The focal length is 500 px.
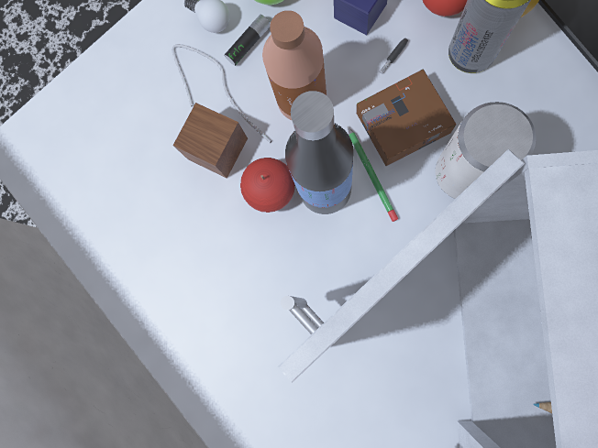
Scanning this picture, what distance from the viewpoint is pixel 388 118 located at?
0.549 metres

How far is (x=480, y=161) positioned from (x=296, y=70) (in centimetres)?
18.7

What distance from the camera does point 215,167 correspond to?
0.543m

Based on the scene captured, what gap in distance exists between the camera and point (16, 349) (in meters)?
0.566

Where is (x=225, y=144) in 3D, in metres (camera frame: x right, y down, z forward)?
(-0.080, -0.086, 0.535)

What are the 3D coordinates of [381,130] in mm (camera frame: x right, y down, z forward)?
(89, -102, 547)

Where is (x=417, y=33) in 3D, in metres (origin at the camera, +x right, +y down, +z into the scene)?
(0.139, -0.224, 0.593)

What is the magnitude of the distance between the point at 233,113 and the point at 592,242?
412 millimetres

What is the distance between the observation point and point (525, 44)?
1.899 ft

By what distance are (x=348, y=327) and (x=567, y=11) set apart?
476 millimetres

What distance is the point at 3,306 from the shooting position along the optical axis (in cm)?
61.0

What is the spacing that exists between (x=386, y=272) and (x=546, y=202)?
11.1cm

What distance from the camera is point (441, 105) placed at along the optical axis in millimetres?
546

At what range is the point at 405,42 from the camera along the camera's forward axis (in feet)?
1.918

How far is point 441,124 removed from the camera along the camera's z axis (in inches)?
21.35

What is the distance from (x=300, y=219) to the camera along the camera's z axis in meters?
0.570
